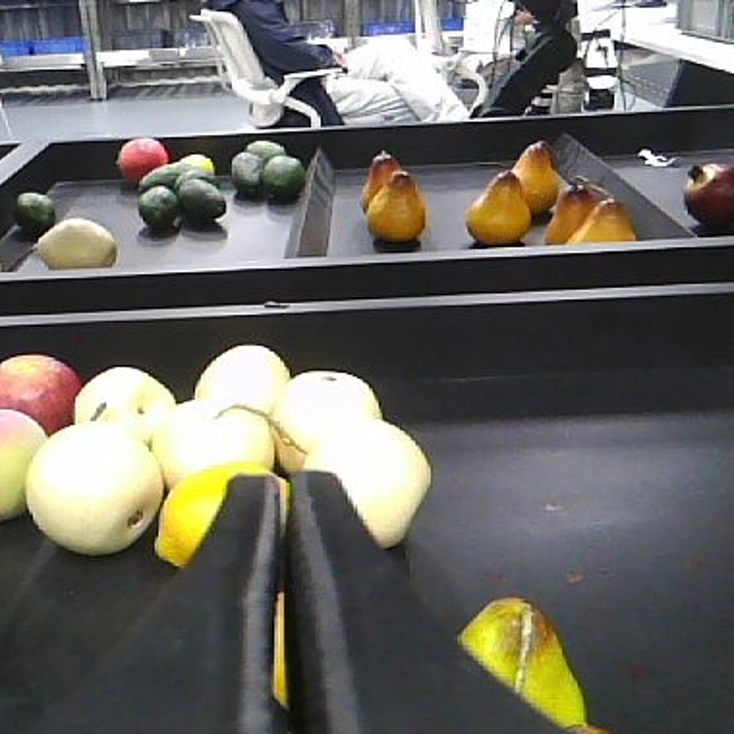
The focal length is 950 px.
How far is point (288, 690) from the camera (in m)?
0.113
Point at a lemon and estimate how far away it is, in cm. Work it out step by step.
Pixel: (188, 512)
Endpoints: (155, 551), (240, 461)
Apparent size = sqrt((240 - 155)^2 + (551 - 461)^2) = 124 px
True size: about 7.3 cm
Distance from the camera = focal length * true size / apparent size = 950 * 7.3 / 124 = 55.9 cm
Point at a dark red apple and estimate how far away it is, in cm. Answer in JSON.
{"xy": [719, 194], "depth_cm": 113.0}
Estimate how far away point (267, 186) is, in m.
1.414
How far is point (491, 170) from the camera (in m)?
1.512
